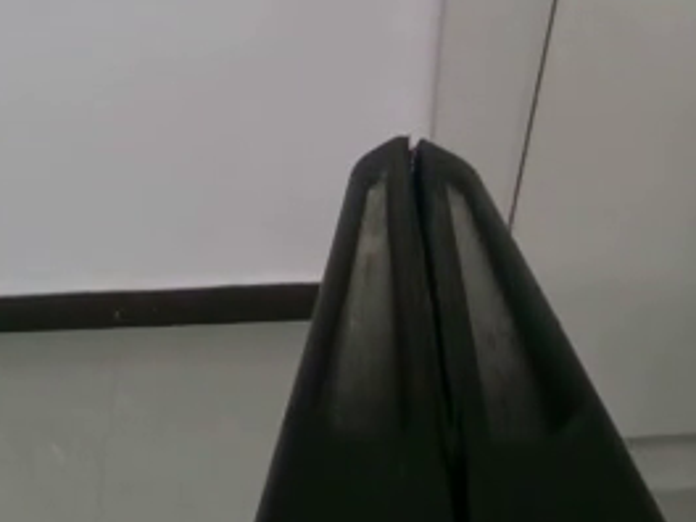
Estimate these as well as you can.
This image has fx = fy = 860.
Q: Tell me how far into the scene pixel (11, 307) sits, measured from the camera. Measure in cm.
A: 107.8 centimetres
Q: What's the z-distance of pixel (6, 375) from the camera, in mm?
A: 1079 millimetres
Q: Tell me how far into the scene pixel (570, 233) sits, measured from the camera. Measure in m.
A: 0.620 metres
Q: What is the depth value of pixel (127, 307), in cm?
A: 108.8 centimetres
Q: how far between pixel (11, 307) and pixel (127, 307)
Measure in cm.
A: 14.3 centimetres
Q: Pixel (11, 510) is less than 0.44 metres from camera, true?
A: no
